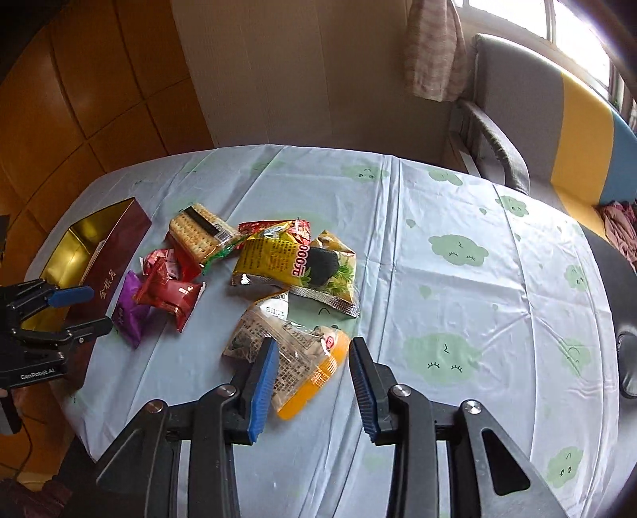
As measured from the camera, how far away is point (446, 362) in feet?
0.551

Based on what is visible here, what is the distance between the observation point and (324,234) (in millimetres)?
217

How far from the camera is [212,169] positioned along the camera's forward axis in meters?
0.374

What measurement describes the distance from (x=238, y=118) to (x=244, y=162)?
115.2 centimetres

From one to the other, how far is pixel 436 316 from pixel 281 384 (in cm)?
13.9

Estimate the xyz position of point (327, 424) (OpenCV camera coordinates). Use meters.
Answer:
(0.011, 0.104, 0.152)

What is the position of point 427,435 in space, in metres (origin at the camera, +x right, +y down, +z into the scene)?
(0.032, 0.044, 0.053)

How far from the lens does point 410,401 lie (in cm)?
6.9

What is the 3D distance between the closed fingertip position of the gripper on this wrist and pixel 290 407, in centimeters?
5.7

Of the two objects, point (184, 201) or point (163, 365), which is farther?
point (184, 201)

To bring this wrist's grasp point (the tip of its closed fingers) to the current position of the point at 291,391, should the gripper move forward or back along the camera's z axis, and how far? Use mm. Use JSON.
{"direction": "forward", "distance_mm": 22}

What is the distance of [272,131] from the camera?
1.220 metres

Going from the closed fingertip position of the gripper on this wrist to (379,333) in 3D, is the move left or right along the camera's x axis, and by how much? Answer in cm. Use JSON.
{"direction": "right", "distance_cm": 5.3}

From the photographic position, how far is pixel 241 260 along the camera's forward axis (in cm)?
21.4

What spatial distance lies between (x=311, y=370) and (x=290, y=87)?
4.311 feet

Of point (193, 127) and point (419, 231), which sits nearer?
point (419, 231)

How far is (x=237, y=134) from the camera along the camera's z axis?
128.4cm

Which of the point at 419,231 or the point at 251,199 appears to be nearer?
the point at 419,231

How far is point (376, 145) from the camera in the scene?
1.121 meters

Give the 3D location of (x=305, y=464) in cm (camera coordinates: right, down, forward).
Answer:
(-0.5, 13.0, 13.5)

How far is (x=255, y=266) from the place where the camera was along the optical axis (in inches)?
8.19

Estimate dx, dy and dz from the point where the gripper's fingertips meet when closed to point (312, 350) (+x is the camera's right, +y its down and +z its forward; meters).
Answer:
(-0.002, 0.011, 0.029)

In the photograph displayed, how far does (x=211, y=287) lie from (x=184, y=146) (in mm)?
1365

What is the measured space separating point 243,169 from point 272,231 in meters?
0.214

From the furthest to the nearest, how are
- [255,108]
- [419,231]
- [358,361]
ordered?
[255,108], [419,231], [358,361]

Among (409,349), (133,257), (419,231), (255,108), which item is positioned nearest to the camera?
(409,349)
